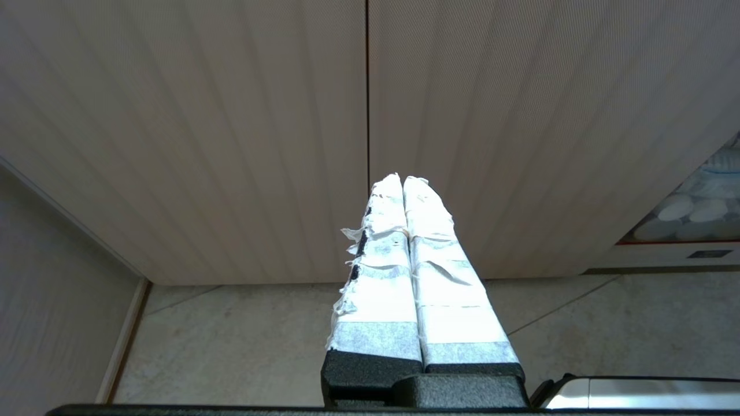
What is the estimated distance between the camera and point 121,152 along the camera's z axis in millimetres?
426

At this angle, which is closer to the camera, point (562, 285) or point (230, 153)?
point (230, 153)

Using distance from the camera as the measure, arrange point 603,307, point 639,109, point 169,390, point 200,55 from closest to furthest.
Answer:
point 200,55
point 639,109
point 169,390
point 603,307

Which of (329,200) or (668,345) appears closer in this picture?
(329,200)

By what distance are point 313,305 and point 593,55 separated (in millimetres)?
643

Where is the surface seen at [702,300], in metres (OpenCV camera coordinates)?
(0.696, 0.179, 0.783)

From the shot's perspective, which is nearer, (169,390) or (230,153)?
(230,153)

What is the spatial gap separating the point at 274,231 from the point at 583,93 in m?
0.439

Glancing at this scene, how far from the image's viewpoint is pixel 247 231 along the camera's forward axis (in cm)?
57.4

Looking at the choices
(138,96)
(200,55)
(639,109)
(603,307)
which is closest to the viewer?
(200,55)

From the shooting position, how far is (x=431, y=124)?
15.69 inches

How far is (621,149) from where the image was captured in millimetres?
443

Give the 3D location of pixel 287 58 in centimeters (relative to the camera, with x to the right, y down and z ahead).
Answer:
(-7.2, -13.6, 32.7)

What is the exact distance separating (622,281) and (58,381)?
3.476 feet

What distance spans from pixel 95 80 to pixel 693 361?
1028 mm

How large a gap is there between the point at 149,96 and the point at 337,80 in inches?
7.22

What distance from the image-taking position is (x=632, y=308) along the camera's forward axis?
77.5cm

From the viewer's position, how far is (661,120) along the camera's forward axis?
404 millimetres

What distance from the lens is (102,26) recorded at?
0.996 ft

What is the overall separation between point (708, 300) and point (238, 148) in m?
0.963

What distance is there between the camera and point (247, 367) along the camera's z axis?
2.343 ft

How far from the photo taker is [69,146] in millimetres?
419

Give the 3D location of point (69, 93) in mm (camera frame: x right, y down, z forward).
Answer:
(-289, -116, 358)
